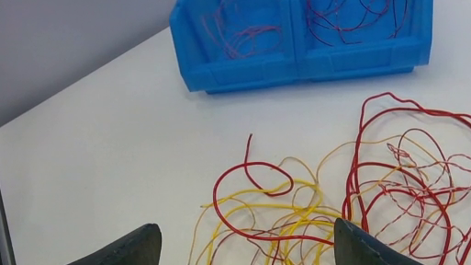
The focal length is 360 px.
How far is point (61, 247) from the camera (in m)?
0.418
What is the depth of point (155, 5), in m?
0.652
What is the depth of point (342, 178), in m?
0.382
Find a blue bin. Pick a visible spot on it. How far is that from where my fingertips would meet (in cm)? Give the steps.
Where the fingertips would meet: at (246, 230), depth ~ 14.9 cm
Blue bin: at (263, 23), depth ~ 58.4 cm
Forward = object depth - fingertip depth = 58.4 - 14.9 = 43.5 cm
Right of the fingertips ~ 1.3 cm
Down from the fingertips ~ -27.6 cm
Straight-line distance = sqrt(forward**2 + right**2 + down**2) = sqrt(43.5**2 + 1.3**2 + (-27.6)**2) = 51.5 cm
